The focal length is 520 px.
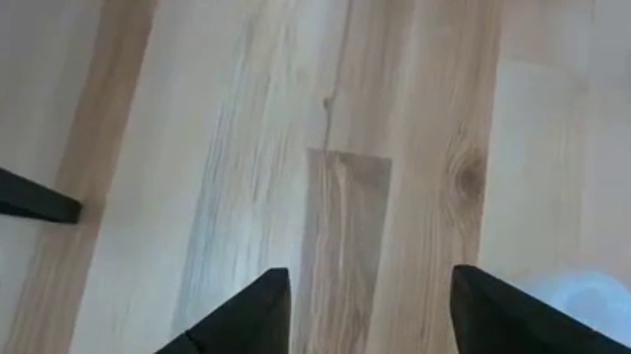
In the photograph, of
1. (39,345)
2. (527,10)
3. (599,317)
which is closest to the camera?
(599,317)

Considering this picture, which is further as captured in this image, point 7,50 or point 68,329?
point 7,50

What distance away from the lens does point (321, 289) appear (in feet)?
0.76

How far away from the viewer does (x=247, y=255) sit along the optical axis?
238 mm

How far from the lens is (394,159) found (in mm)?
246

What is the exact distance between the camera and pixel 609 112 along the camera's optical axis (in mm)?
246

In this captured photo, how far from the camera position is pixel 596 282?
0.552ft

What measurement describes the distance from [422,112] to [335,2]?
7.4 centimetres

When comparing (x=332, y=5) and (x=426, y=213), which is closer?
(x=426, y=213)

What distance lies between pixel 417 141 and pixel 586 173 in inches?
3.14

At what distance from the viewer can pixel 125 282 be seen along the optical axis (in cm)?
23.8

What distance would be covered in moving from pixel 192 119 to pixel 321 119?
63 millimetres

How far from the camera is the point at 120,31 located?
0.27 m

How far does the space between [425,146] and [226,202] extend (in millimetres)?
98

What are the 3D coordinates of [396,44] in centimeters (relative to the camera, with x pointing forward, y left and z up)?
(26.2, -4.0, 6.6)

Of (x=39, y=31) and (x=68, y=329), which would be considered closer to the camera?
(x=68, y=329)

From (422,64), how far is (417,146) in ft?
0.14

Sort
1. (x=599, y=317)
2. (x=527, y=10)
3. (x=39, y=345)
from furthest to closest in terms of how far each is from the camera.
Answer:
(x=527, y=10) > (x=39, y=345) > (x=599, y=317)

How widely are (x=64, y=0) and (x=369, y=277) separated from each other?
0.703 feet

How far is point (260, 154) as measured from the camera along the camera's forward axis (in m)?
0.25

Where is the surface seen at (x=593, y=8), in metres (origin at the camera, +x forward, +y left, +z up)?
(0.261, -0.139, 0.084)

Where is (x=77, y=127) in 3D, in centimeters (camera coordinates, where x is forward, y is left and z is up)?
(25.9, 11.8, 2.4)

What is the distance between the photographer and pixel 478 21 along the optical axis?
0.26 meters
